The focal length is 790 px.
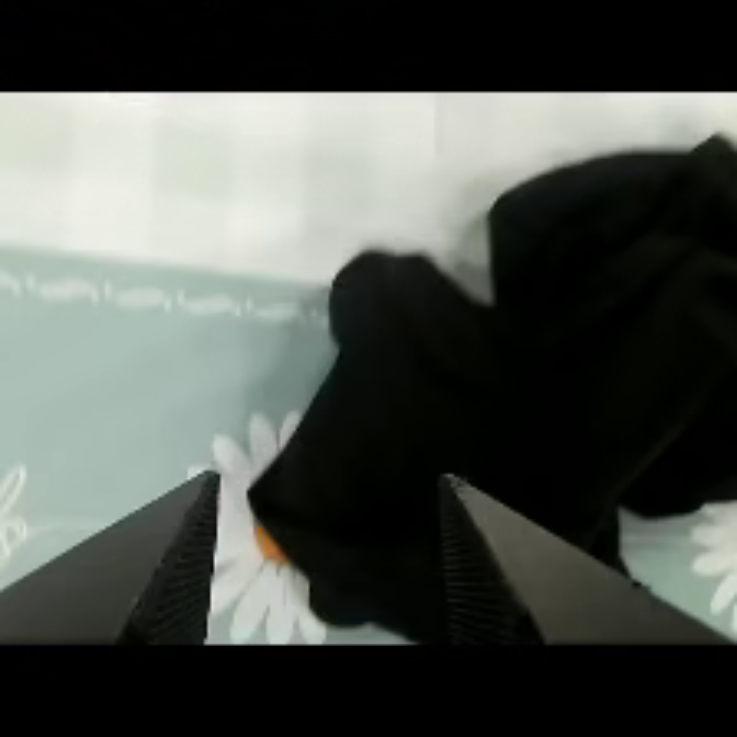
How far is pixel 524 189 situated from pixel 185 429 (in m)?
0.228

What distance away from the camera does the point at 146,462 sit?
37.7 centimetres

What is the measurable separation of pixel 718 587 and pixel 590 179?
26.1cm

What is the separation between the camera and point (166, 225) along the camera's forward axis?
0.396 metres

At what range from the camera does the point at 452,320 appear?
1.396ft

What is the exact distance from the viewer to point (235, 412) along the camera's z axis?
39.4cm

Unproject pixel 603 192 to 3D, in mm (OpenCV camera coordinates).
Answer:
(140, -101, 424)

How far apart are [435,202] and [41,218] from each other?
0.211 metres

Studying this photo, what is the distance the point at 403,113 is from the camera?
451mm

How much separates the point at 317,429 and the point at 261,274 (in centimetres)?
8.5

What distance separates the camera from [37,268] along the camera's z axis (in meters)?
0.372

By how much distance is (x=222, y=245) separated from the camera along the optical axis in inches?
15.90

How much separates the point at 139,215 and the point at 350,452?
158mm

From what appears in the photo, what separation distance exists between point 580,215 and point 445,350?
10.4 cm

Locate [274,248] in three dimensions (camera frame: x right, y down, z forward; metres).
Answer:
(-0.036, -0.069, 0.413)

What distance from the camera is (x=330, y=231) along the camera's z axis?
1.395 feet

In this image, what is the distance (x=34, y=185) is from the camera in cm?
37.8

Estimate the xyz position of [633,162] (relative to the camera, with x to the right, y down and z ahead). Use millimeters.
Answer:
(160, -121, 437)
